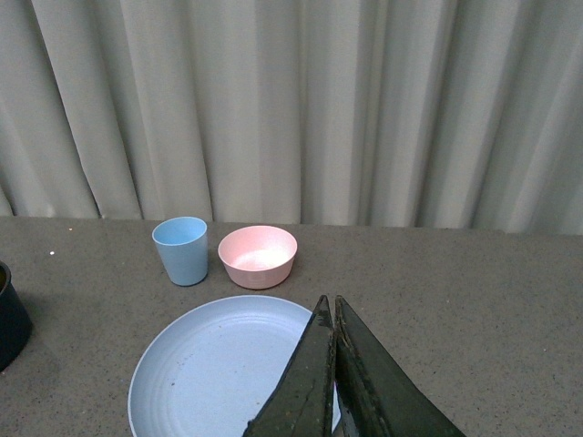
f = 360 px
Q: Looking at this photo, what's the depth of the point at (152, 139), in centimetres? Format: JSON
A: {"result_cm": 61.3}
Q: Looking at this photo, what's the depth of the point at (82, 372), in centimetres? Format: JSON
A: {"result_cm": 41.3}
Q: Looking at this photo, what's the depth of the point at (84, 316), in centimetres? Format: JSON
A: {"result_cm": 49.4}
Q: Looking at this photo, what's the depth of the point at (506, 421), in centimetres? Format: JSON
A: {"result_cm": 35.7}
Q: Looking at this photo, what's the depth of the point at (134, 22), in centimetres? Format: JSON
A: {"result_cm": 51.7}
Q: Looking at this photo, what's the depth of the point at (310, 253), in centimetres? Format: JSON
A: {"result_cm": 61.7}
